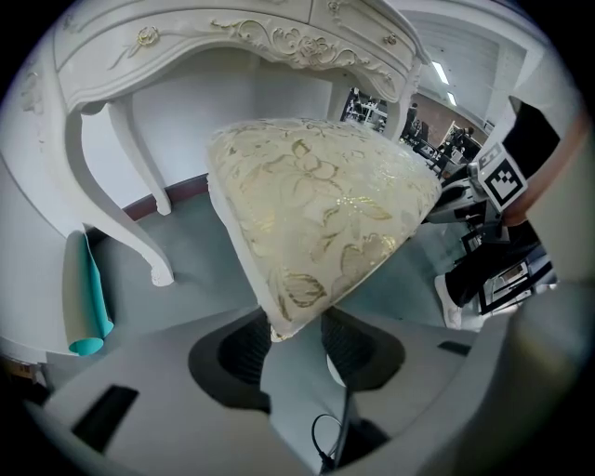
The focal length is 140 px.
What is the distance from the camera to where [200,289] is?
1.324 feet

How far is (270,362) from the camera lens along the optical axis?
311 millimetres

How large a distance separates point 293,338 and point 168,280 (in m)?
0.455

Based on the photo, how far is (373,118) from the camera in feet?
10.969

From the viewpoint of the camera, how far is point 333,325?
76 millimetres

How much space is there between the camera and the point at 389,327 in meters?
0.052

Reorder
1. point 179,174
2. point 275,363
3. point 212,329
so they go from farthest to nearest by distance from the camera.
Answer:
point 179,174 → point 275,363 → point 212,329

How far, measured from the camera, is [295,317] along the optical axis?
0.255 feet

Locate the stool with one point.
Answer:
(317, 215)

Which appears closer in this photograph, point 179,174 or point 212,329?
point 212,329

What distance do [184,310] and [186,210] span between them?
1.489 ft

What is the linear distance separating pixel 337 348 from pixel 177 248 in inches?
25.01

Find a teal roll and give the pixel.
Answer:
(89,297)

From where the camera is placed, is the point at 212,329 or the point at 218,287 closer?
the point at 212,329

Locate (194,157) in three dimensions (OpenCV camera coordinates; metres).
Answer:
(-0.447, -0.355, 0.493)

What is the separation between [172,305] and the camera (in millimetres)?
353

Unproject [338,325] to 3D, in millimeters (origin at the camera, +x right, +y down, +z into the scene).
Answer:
(24, 50, 70)

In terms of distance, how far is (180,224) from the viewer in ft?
1.723

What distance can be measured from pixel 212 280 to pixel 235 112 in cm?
66.9
